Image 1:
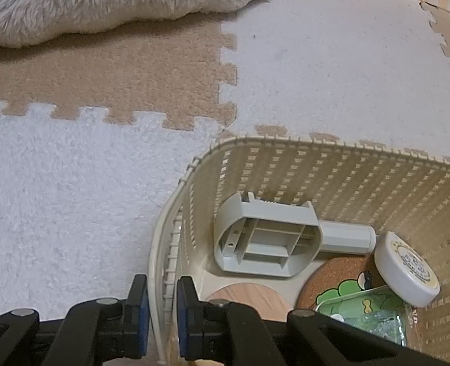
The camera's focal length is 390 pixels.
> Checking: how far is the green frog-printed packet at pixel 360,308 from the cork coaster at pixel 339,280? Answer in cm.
Somewhere around 2.4 cm.
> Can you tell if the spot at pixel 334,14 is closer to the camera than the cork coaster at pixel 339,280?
no
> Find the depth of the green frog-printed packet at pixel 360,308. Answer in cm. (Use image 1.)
23.8 cm or so.
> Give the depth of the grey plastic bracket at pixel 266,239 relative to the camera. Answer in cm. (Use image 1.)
Its depth is about 23.4 cm.
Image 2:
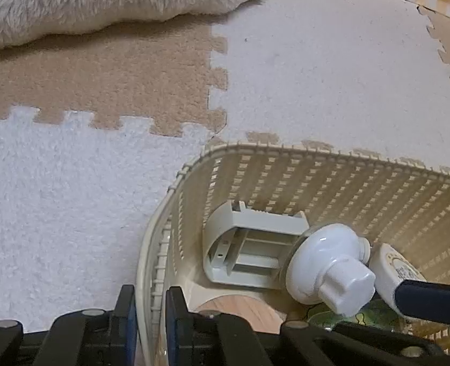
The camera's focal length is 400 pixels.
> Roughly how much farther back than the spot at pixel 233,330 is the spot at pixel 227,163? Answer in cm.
by 10.0 cm
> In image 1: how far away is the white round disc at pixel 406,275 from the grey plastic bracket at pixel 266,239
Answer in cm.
Just about 9.2 cm.
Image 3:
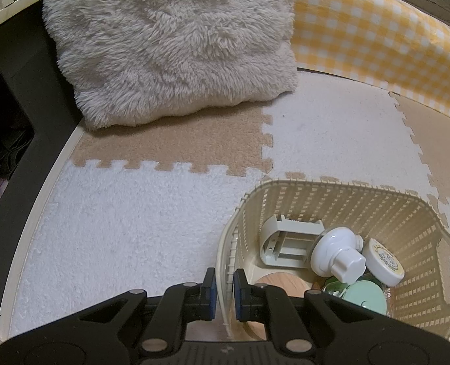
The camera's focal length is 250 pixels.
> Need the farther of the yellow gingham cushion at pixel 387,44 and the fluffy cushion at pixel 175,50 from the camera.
the yellow gingham cushion
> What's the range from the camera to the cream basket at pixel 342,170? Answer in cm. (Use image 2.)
Somewhere near 20.6 cm.
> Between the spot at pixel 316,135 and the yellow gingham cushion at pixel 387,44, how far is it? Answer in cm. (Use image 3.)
It's about 27.6 cm.
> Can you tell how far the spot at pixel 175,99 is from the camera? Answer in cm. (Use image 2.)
Looks like 32.1 cm.
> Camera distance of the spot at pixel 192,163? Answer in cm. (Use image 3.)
Somewhere near 31.7 cm.
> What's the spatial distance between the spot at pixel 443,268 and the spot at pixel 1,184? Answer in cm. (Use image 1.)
Around 32.5 cm, point to point.
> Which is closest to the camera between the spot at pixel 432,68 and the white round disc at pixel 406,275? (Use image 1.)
It looks like the white round disc at pixel 406,275 is nearer.
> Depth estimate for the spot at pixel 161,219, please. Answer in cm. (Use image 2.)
Depth: 15.3 cm.
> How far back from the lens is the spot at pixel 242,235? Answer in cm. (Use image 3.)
19.4 cm, roughly.
